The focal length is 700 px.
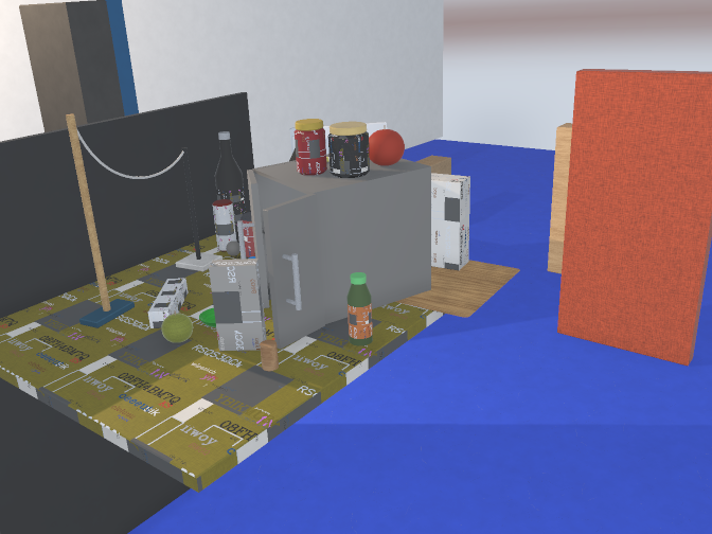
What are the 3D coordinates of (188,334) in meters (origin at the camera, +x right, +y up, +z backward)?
(-0.334, -0.134, -1.383)

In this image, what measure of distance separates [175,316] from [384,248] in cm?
45.1

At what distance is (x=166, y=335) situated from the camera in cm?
137.3

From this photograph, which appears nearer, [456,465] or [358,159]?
[358,159]

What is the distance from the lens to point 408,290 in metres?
1.554

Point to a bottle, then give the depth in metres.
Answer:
(359, 310), 1.331 metres

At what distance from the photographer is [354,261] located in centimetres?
144.5

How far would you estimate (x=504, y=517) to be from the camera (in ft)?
6.521

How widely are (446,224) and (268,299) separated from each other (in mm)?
460

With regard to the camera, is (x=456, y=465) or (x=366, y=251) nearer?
(x=366, y=251)

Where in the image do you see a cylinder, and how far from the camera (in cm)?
(269,355), 126.9 cm

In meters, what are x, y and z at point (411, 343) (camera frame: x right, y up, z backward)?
(0.232, -0.322, -2.954)

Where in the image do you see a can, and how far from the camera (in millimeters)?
(224, 223), 1845 millimeters

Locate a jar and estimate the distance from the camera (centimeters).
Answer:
(310, 146), 143.8 centimeters

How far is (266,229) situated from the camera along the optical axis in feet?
4.153

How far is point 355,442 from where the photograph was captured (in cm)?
233.2

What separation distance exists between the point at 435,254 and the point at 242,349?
1.880 feet

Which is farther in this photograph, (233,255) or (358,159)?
(233,255)

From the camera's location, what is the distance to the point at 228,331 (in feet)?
4.407

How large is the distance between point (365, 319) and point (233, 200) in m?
0.719

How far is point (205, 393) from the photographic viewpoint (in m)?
1.218
